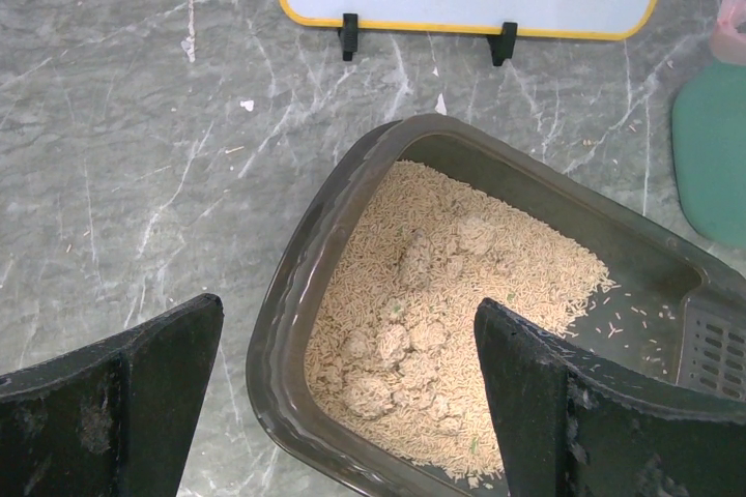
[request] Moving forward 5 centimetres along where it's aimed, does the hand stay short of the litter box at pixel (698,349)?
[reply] yes
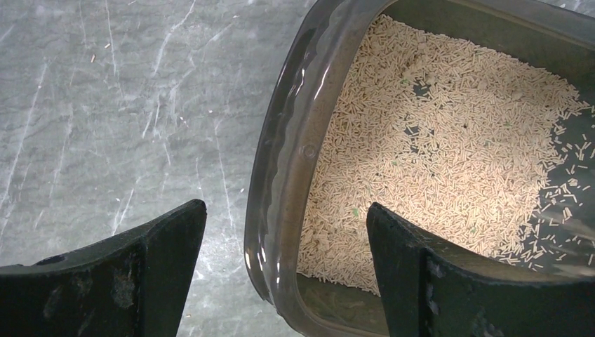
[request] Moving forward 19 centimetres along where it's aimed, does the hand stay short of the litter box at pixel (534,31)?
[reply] no
